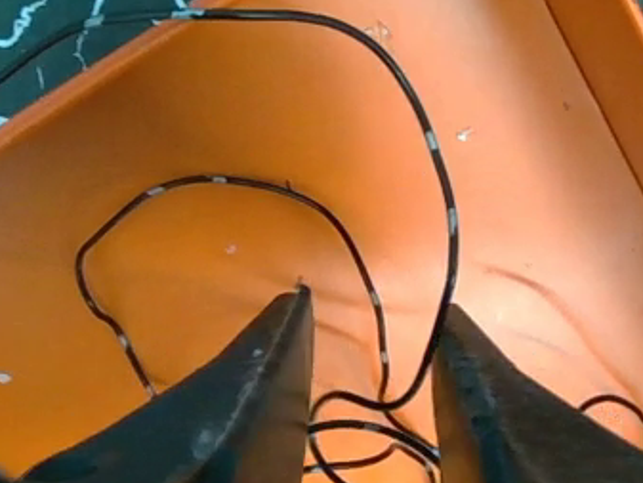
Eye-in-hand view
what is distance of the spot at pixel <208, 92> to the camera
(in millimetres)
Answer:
From the viewpoint of this photo, the spot at pixel <208, 92> is 173mm away.
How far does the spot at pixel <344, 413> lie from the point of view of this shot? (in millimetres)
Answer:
The spot at pixel <344, 413> has a depth from the camera of 200mm.
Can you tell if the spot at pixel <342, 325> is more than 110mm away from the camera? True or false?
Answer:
true
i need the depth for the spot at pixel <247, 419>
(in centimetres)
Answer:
In this image, the depth of the spot at pixel <247, 419> is roughly 8.9cm.
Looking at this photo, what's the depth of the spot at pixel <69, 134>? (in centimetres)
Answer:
Measured from the camera, the spot at pixel <69, 134> is 17.5cm away.
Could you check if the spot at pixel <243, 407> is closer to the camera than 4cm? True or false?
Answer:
false
